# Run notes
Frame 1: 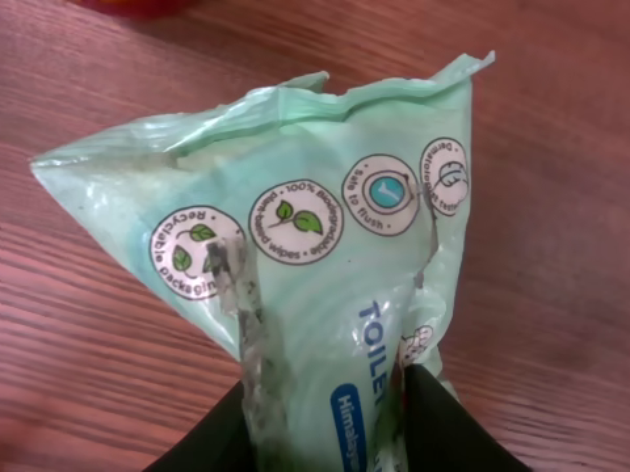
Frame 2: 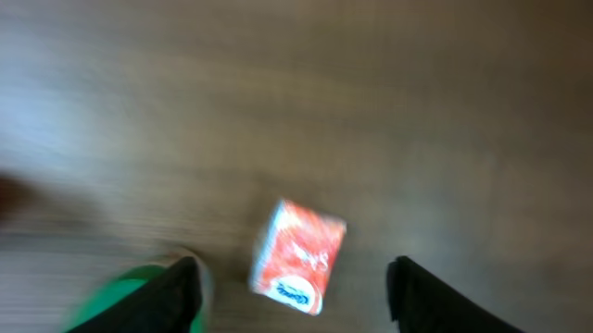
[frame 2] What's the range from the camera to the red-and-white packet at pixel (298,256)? 21.0 cm
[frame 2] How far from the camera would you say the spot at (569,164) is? 29.4 cm
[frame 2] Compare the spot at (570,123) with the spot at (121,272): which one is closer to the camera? the spot at (121,272)
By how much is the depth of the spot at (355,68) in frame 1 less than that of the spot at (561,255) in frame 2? 8.6 cm
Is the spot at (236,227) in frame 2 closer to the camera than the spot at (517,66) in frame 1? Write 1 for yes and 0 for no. 0
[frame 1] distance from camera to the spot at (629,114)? 20.7 cm
